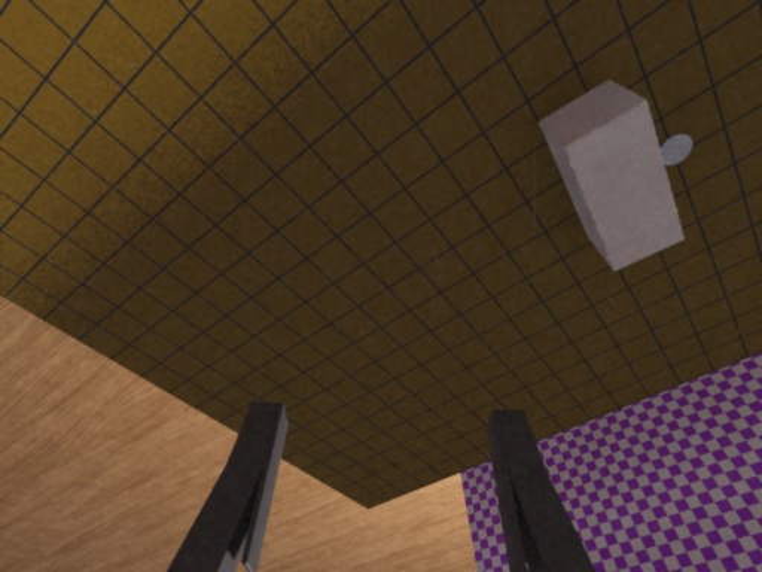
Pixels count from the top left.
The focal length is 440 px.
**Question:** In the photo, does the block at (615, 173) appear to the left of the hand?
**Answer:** No.

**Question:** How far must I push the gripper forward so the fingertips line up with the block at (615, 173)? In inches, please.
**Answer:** The block at (615, 173) is 5.0 inches ahead.

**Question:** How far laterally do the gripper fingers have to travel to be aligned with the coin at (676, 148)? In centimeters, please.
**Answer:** It's 15.9 centimeters to the right.

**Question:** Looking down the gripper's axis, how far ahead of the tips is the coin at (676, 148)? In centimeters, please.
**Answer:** Still 16.6 centimeters.

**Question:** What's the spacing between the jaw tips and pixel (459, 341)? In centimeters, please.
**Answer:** Close to 21.3 centimeters.

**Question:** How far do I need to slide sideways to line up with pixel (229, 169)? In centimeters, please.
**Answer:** Just about 9.3 centimeters to the left.

